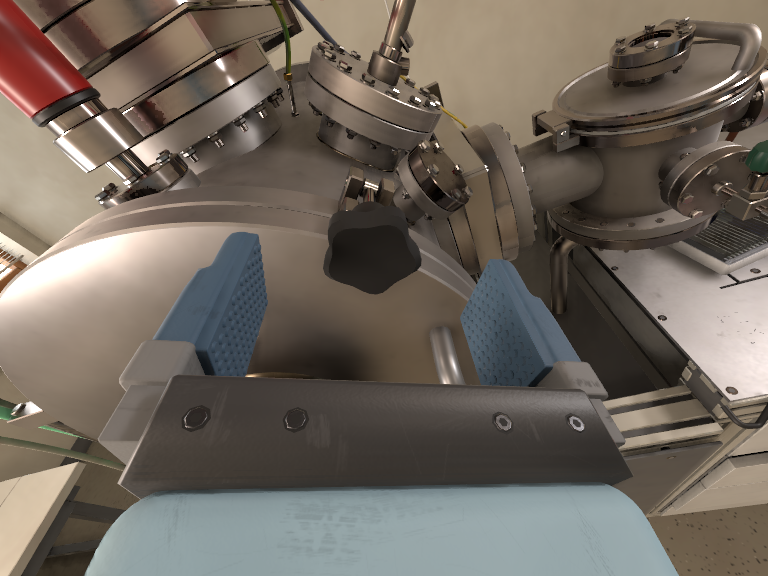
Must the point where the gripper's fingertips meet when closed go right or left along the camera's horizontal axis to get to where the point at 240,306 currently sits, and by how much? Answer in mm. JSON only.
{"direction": "left", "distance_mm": 41}

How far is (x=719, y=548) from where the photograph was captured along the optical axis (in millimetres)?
834

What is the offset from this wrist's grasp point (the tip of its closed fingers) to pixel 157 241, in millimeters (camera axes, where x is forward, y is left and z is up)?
(39, 123, 23)

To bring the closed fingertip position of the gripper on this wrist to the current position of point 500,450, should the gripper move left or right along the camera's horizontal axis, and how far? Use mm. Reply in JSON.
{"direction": "right", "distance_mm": 28}

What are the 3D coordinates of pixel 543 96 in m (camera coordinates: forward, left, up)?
(1.825, -0.961, 1.154)

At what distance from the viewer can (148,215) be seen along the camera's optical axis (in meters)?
0.174

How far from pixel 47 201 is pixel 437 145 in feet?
10.028

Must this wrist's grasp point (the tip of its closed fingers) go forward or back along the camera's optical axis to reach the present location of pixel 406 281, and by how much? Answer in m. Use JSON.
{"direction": "forward", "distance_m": 0.069}

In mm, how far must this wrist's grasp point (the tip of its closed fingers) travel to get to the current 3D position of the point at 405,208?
178

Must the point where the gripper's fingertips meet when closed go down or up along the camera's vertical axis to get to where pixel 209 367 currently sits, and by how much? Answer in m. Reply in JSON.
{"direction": "down", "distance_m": 0.023}

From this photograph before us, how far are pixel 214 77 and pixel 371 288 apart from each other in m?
0.258

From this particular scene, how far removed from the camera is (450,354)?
217mm

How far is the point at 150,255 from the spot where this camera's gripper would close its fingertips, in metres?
0.140

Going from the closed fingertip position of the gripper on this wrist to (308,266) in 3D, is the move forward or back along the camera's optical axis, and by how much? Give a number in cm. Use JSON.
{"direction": "forward", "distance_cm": 5.6}

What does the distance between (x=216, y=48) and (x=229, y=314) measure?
0.886ft

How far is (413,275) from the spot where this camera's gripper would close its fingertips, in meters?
0.070

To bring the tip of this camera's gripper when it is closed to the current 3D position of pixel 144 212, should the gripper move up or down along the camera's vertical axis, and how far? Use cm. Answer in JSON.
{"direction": "up", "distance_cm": 4.2}

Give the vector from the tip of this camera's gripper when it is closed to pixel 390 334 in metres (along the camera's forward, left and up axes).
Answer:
(0.108, -0.009, -0.039)

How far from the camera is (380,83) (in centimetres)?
30.9

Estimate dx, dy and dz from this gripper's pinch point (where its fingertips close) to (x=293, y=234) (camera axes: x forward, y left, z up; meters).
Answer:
(0.040, 0.047, 0.027)
